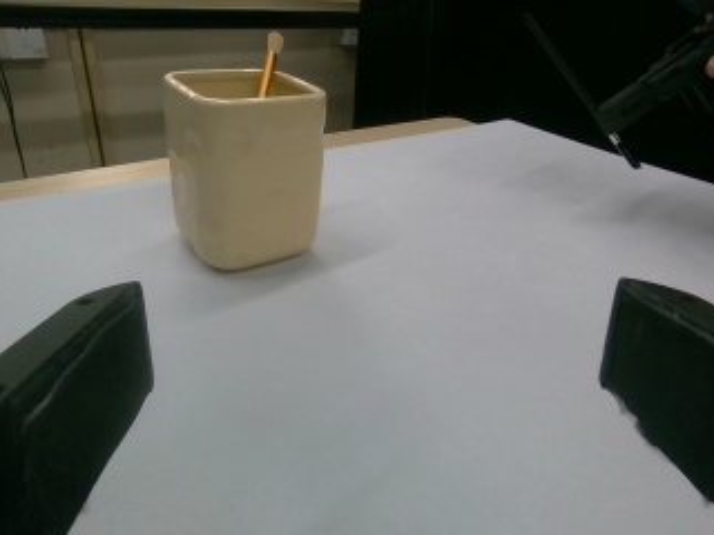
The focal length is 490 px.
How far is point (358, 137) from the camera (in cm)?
63.9
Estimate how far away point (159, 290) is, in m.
0.29
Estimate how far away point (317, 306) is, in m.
0.29
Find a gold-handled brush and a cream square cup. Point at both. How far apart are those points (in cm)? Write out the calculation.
Gold-handled brush: pixel (277, 41), depth ~ 32.5 cm
Cream square cup: pixel (244, 139), depth ~ 26.3 cm
Offset across the image ~ 8.3 cm
Depth offset = 32.5 - 26.3 = 6.2 cm
Straight-line distance = sqrt(offset across the image**2 + depth offset**2) = sqrt(8.3**2 + 6.2**2) = 10.4 cm
